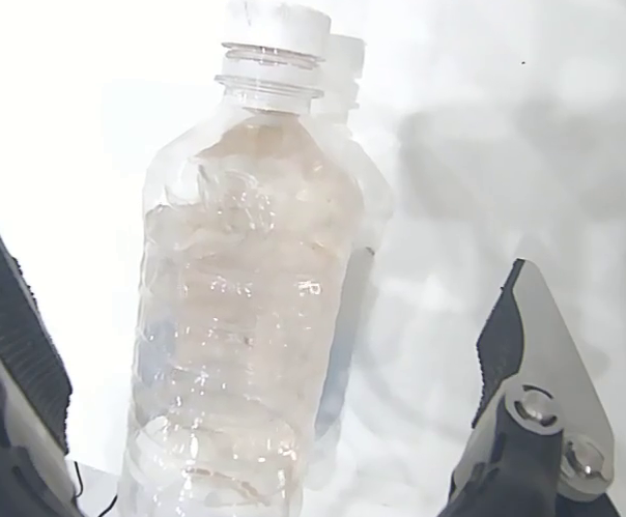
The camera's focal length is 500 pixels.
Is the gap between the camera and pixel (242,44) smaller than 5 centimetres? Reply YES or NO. NO.
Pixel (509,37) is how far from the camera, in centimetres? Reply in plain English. Measured from the camera, pixel (509,37) is 15.3 centimetres away.
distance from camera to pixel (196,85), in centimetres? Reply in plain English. In camera coordinates, pixel (196,85) has a depth of 17.7 centimetres.
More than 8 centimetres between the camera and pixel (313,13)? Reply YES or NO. YES.
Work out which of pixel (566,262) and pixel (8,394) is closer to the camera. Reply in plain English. Between pixel (8,394) and pixel (566,262), the nearer to the camera turns out to be pixel (8,394).
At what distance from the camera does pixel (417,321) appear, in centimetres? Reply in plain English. Pixel (417,321) appears at a camera distance of 18.6 centimetres.
